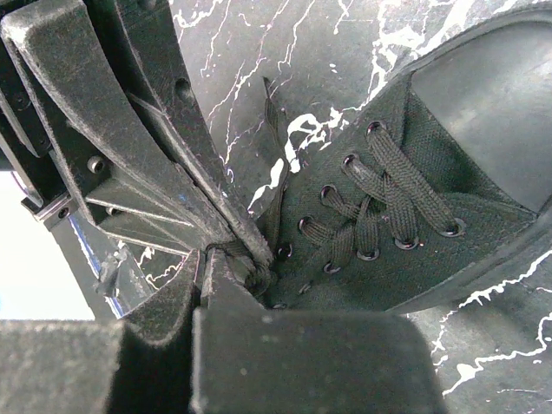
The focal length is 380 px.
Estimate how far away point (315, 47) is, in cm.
21.1
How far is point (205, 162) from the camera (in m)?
0.142
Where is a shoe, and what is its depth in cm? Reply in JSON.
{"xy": [423, 210], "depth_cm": 13.6}
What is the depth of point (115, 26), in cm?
11.8
